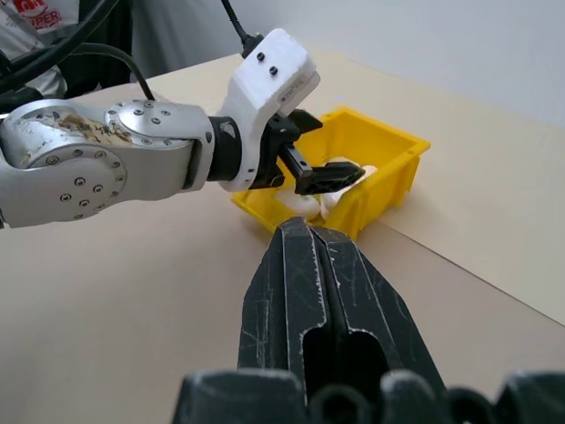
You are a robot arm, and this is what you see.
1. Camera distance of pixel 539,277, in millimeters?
330 millimeters
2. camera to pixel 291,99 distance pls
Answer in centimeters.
24.2 centimeters
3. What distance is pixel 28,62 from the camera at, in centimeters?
20.2 centimeters
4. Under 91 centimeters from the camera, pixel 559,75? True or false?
true
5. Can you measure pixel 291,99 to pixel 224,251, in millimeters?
163 millimeters
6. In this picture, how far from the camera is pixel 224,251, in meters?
0.342 meters
